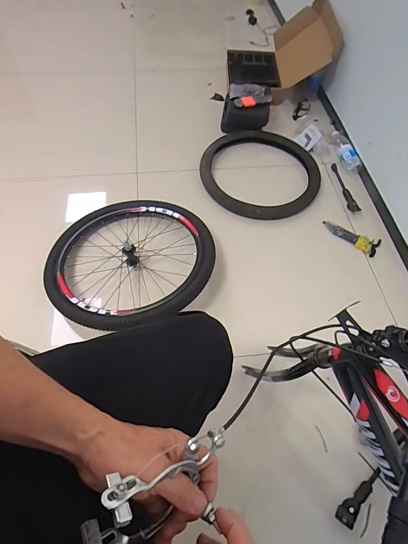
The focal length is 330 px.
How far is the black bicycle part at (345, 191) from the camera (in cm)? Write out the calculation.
Edge pixels: (331, 165), (357, 212)
True size ~ 21.3 cm
Apparent size = sqrt((357 - 331)**2 + (212 - 165)**2) = 54 px
Depth = focal length * true size / apparent size = 330 * 21.3 / 54 = 130.2 cm
